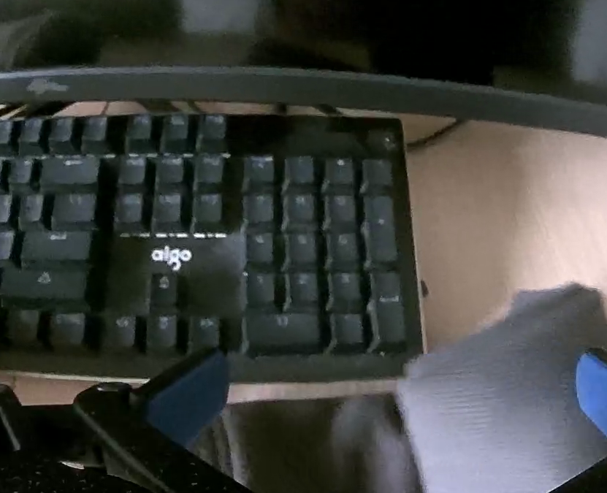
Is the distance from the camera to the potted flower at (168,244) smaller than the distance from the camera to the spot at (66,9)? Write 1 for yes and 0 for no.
potted flower not found
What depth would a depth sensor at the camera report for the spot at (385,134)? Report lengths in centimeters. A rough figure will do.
27
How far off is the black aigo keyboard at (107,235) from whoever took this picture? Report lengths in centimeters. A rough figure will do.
25
